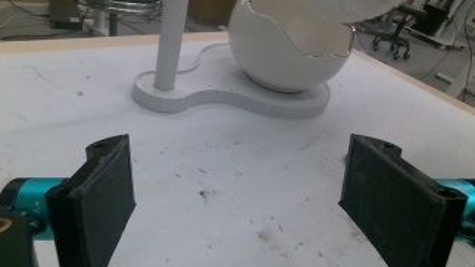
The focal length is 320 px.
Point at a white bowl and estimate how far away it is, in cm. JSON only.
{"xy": [288, 46], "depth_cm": 30.0}
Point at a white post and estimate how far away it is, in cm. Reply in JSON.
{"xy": [169, 60], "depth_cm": 29.3}
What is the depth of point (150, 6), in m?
1.072
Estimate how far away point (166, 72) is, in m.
0.299
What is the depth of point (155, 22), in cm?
229.1
